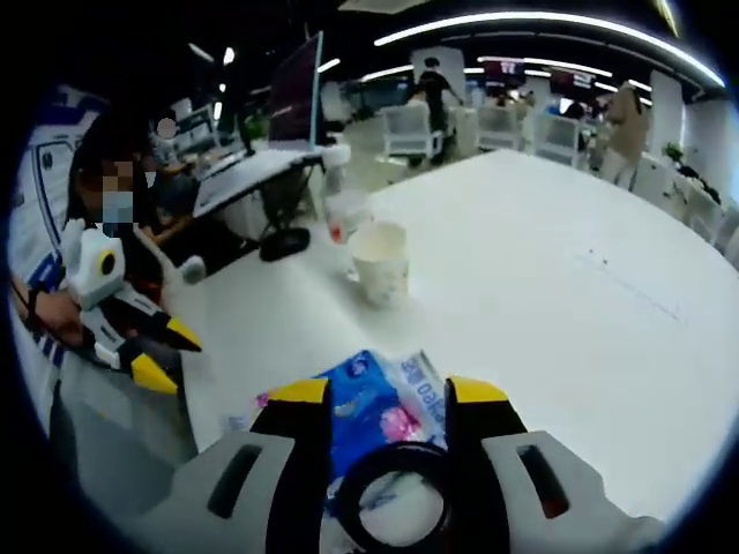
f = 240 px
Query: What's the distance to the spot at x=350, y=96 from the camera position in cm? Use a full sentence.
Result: Looking through the camera, the spot at x=350, y=96 is about 353.8 cm away.
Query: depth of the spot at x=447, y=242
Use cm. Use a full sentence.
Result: From where the picture was taken, the spot at x=447, y=242 is about 37.3 cm away.
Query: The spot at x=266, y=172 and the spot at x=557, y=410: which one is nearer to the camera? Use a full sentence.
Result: In the depth comparison of the spot at x=266, y=172 and the spot at x=557, y=410, the closer one is the spot at x=557, y=410.
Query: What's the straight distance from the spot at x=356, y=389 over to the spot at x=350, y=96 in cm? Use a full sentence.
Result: The direct distance between the spot at x=356, y=389 and the spot at x=350, y=96 works out to 466.5 cm.
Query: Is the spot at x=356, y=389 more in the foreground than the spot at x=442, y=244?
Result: yes
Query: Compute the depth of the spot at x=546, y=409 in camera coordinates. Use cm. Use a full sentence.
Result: The spot at x=546, y=409 lies at roughly 15.6 cm from the camera.
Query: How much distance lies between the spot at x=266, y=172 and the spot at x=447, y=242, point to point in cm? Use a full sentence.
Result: Going straight from the spot at x=266, y=172 to the spot at x=447, y=242 covers 32.7 cm.
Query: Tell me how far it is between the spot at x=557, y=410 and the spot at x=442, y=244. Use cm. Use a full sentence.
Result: The spot at x=442, y=244 lies at a distance from the spot at x=557, y=410 of about 28.5 cm.
